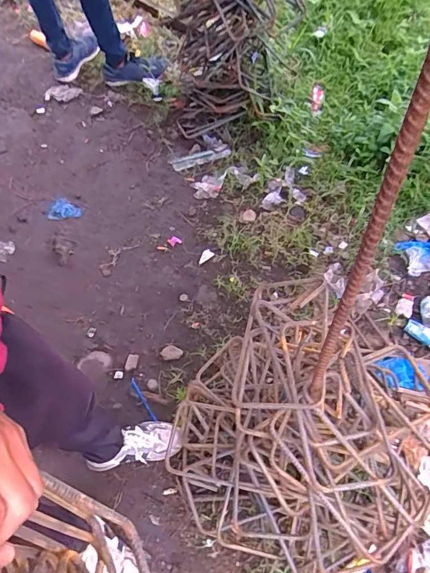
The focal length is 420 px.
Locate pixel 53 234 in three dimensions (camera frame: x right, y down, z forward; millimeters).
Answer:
(-632, -198, 1700)

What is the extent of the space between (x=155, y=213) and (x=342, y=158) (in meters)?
0.847

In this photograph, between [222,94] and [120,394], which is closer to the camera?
[120,394]

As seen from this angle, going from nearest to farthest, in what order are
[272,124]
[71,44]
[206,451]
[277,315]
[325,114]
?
[277,315]
[206,451]
[272,124]
[325,114]
[71,44]

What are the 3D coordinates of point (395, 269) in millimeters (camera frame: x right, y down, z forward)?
(660, -59, 1488)

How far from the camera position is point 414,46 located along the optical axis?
217.2 cm

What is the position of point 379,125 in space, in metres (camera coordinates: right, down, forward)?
(0.689, -0.665, 1.745)

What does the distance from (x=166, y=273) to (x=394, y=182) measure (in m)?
1.243

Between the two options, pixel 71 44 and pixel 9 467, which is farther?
pixel 71 44

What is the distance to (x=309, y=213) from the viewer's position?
1.655 meters

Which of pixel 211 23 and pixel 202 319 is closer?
pixel 202 319

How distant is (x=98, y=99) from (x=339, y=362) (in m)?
1.950

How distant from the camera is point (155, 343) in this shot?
137.7 cm

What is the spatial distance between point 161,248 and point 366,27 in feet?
5.859

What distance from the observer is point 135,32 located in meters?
2.537

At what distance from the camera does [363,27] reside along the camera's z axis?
7.518 feet

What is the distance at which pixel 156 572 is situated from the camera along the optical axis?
1.010 meters

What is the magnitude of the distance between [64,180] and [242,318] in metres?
1.068

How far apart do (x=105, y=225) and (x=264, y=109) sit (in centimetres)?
84.3

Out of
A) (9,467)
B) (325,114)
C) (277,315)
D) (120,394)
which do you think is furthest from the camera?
(325,114)

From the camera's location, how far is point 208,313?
1.424m

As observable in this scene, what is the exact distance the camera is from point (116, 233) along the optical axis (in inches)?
66.37

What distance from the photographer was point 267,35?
1.803 metres
